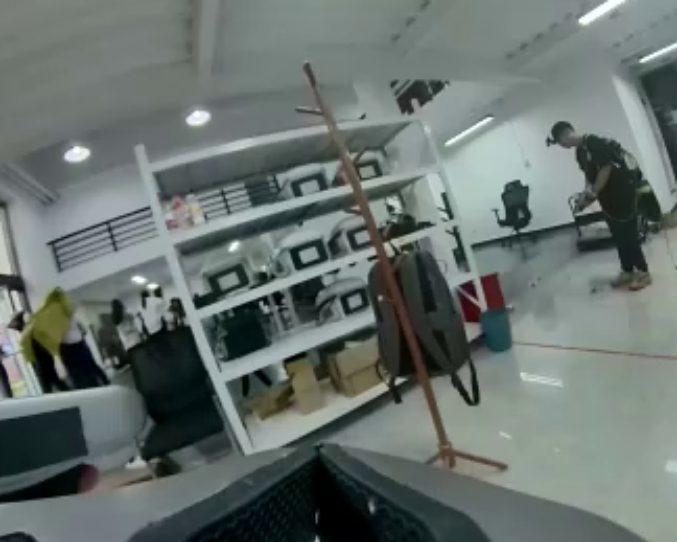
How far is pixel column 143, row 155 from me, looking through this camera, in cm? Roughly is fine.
149 centimetres
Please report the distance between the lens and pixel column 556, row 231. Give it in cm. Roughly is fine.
495 centimetres
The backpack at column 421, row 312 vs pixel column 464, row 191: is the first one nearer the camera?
Yes
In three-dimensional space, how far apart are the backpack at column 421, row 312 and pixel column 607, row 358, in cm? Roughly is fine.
143 centimetres
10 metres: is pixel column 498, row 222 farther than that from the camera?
No
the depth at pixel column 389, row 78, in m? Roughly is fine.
2.92 metres
